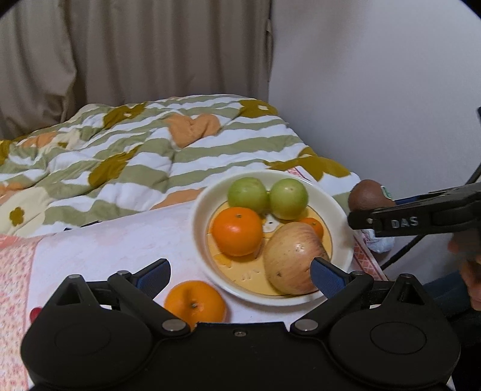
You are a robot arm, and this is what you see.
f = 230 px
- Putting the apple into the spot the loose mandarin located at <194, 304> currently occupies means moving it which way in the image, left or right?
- Left
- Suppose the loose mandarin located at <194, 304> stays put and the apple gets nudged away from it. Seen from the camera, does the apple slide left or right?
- Right
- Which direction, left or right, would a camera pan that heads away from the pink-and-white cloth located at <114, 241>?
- Right
